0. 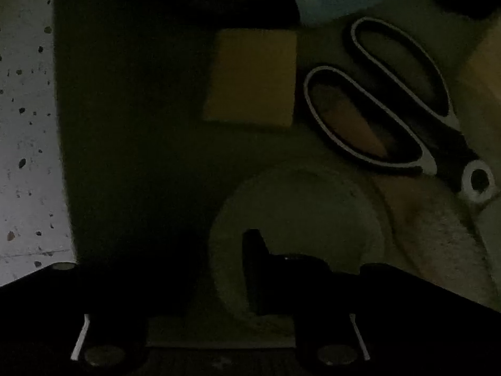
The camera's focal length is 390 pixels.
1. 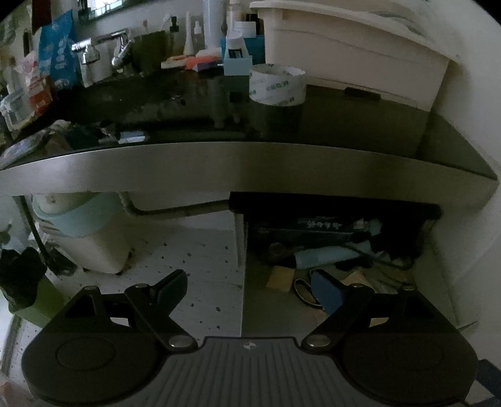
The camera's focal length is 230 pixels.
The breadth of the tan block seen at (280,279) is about 46 mm.
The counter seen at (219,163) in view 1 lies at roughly 243 mm from the camera.
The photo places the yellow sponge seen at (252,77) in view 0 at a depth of 197 mm.
